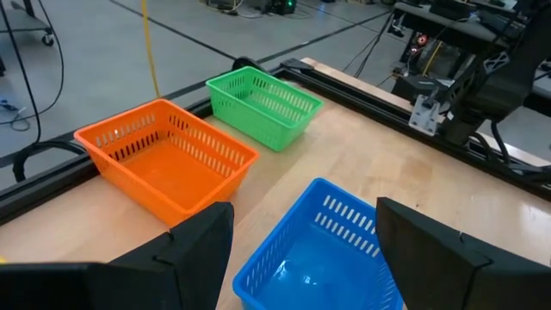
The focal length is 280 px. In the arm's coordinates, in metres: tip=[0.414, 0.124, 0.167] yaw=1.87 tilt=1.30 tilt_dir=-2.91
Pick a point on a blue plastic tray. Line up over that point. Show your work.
Blue plastic tray: pixel (316, 268)
Spot straight below the gripper: below the image
Error right in the image: about 0.066 m
Error up in the image: about 0.082 m
Image right, in the arm's axes = (cos(yaw), sin(yaw)) = (cos(1.87), sin(1.87)) = (-0.295, 0.956)
Image up, in the arm's axes = (-sin(yaw), cos(yaw)) = (-0.956, -0.295)
Move = error right * image right + error up * image up = 0.066 * (-0.295, 0.956) + 0.082 * (-0.956, -0.295) = (-0.098, 0.039) m
Target = tip + move = (0.414, 0.124) + (-0.098, 0.039) = (0.316, 0.163) m
Distance to move = sqrt((-0.098)^2 + 0.039^2) = 0.105 m
Lined up already (within 0.02 m)? 0.105 >= 0.02, so no
